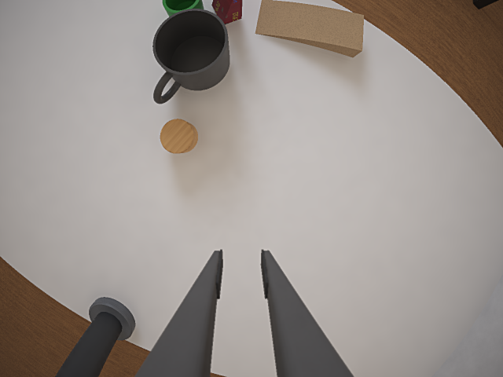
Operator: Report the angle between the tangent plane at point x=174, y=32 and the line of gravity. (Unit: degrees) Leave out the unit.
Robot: 0
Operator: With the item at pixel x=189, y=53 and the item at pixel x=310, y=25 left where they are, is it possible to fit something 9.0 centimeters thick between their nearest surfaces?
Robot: No
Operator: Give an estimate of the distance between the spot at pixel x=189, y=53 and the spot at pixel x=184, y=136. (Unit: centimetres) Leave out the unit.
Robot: 12.4
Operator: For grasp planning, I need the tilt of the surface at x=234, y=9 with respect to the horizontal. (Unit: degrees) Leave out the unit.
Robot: 90
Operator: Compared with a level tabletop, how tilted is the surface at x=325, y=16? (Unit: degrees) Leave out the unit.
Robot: 12
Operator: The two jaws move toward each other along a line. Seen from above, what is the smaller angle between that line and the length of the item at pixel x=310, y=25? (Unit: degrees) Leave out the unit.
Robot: 9
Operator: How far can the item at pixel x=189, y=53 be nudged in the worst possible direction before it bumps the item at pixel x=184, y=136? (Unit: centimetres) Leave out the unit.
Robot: 2.4
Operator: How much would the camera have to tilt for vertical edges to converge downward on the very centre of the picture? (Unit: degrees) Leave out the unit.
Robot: 10
